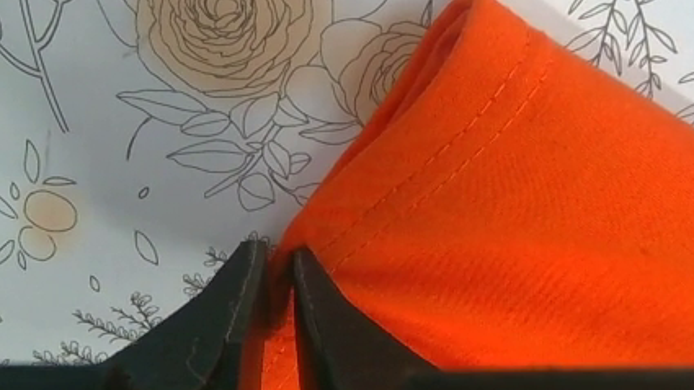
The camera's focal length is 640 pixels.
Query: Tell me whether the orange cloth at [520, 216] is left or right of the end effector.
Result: right
